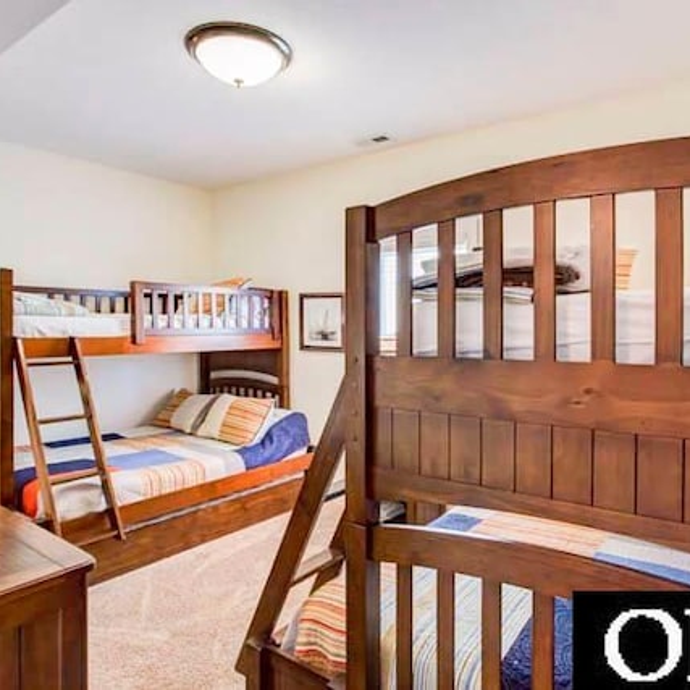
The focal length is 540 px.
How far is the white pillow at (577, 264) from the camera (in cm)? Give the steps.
Opposite edges: (573, 245), (573, 292)
Physical span ≈ 11.8 cm
Apparent span = 292 - 245 = 47 px
Depth = focal length · physical span / apparent span = 540 · 11.8 / 47 = 135.6 cm
